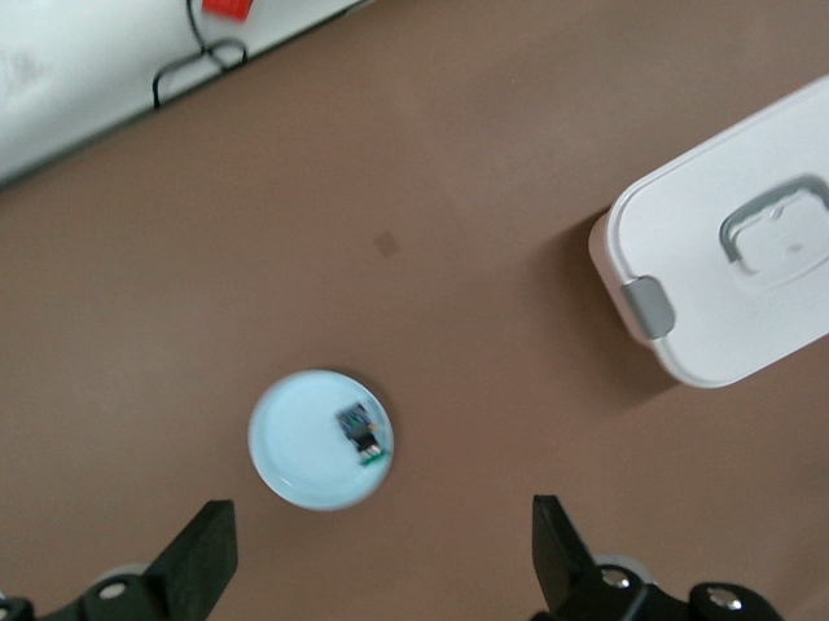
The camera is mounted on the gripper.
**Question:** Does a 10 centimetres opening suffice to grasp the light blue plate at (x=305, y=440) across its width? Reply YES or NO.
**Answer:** NO.

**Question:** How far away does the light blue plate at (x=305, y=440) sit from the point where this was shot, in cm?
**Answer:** Approximately 67.5 centimetres.

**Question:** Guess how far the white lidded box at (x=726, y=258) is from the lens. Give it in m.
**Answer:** Approximately 0.510 metres.

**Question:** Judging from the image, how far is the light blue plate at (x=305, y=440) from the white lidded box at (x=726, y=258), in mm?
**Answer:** Approximately 545 millimetres.

